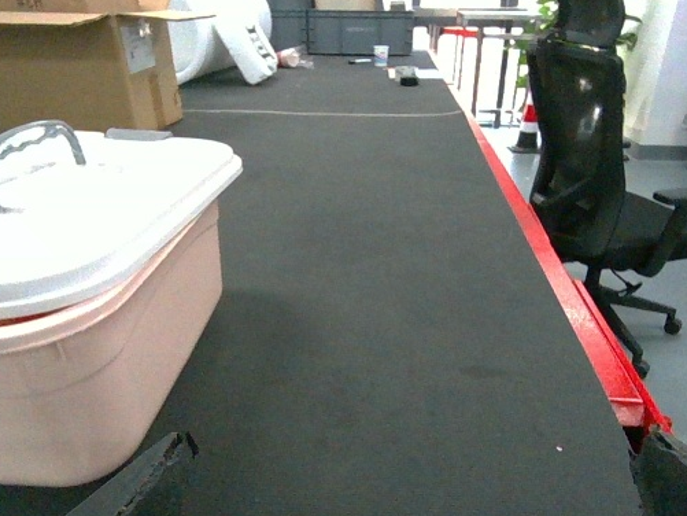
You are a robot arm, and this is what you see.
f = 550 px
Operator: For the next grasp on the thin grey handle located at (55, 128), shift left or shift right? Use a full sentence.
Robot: To center on the thin grey handle located at (55, 128), the arm must translate left.
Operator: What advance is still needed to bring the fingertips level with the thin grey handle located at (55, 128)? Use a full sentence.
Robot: The thin grey handle located at (55, 128) lies ahead of the gripper tips, along the gripper axis, by 36.8 cm.
